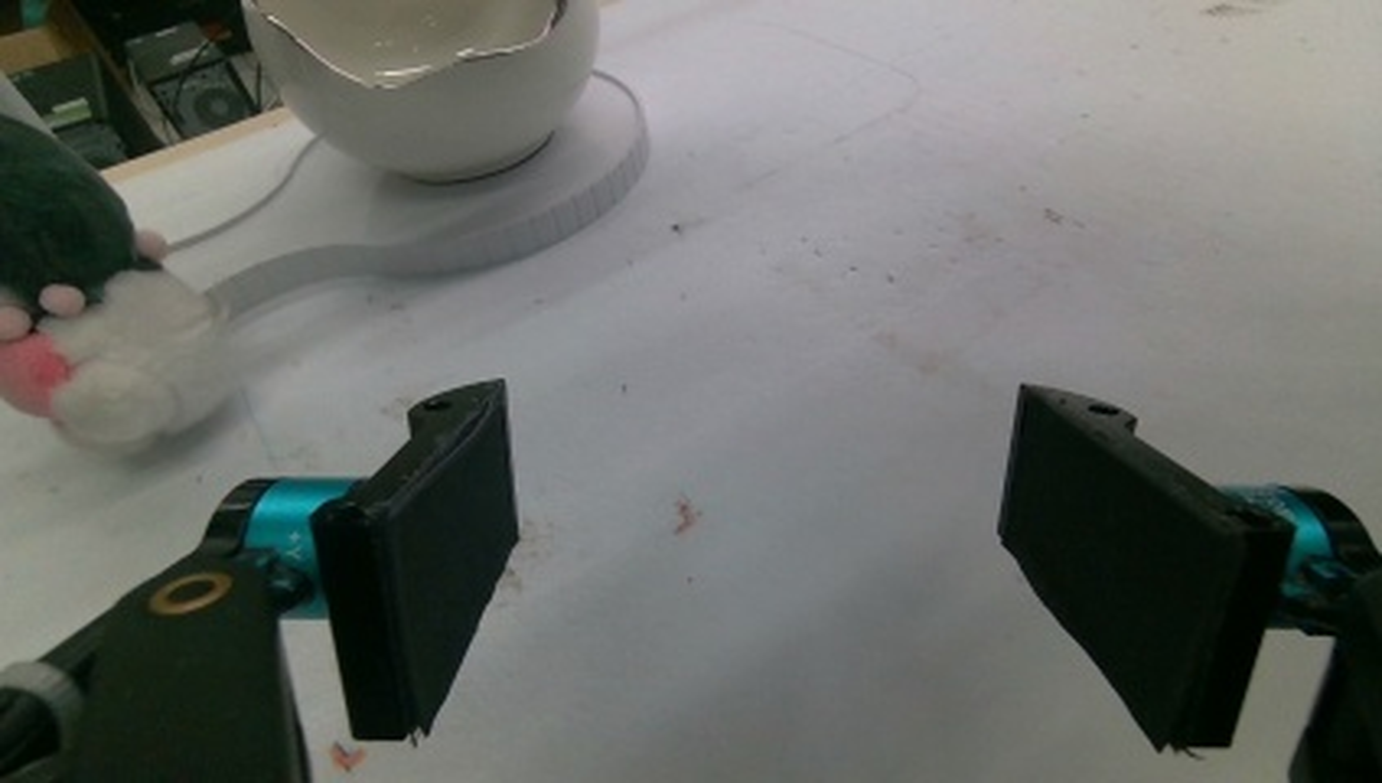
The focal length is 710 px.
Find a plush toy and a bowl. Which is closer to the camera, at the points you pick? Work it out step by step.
Plush toy: at (112, 334), depth ≈ 20.7 cm
Bowl: at (435, 86), depth ≈ 25.2 cm
Compare the depths: 20.7 < 25.2
Answer: plush toy
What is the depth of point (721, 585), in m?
0.182
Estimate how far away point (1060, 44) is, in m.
0.381
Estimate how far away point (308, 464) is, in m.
0.223
